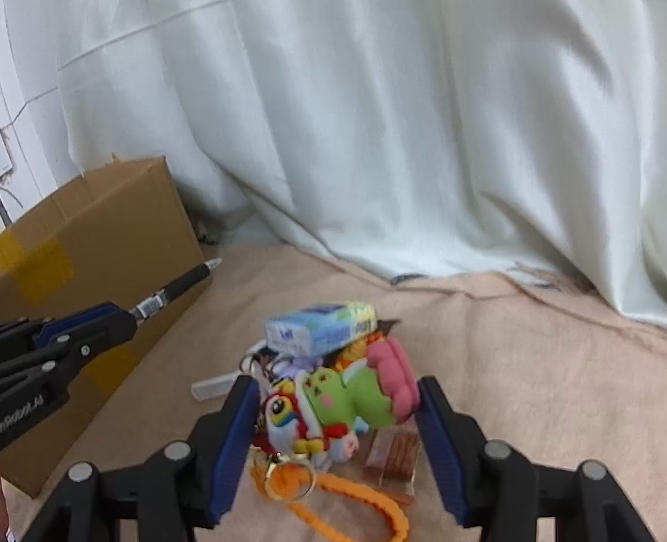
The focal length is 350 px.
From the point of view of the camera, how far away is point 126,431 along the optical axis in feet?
0.770

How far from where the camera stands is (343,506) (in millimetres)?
171

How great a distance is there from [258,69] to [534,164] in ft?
0.789

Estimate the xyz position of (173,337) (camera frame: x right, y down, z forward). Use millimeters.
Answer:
(-161, 65, 321)

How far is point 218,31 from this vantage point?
24.1cm

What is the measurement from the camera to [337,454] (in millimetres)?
189

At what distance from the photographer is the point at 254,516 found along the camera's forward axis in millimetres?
172

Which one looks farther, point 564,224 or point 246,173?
point 246,173

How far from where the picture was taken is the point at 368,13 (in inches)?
9.11

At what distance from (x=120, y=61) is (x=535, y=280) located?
0.472 meters

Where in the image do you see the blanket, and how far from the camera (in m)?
(592, 418), 0.174 m

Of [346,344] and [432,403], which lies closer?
[432,403]

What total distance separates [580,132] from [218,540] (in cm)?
34.9

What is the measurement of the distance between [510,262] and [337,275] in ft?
0.585

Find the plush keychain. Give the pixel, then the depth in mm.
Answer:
[336,407], 99 mm

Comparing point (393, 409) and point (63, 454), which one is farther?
point (63, 454)

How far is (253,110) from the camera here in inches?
11.51

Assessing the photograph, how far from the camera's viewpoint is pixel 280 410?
0.100 metres

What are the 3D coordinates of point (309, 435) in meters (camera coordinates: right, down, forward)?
(-0.007, 0.050, 0.097)
